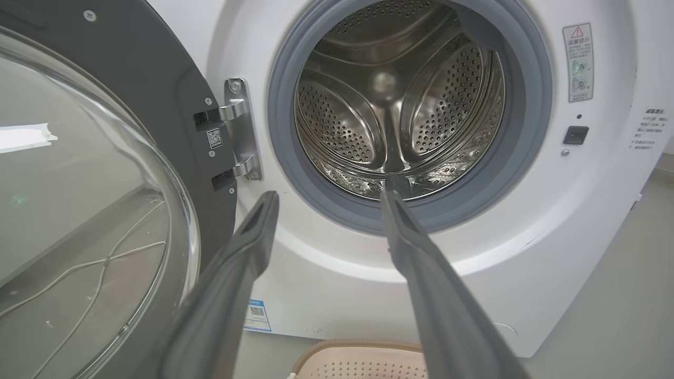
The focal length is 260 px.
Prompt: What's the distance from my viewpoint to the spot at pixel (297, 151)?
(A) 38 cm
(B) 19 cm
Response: A

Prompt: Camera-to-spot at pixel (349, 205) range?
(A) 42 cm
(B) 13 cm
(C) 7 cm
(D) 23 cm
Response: A

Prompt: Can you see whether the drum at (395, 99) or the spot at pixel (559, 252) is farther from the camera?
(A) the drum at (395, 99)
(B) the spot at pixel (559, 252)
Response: A

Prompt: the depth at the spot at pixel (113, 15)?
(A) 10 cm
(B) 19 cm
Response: B

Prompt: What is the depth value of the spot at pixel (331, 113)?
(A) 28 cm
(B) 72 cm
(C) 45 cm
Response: B

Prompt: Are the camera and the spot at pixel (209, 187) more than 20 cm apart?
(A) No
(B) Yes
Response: B

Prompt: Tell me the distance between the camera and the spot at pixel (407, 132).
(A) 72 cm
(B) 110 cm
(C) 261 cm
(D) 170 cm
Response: A

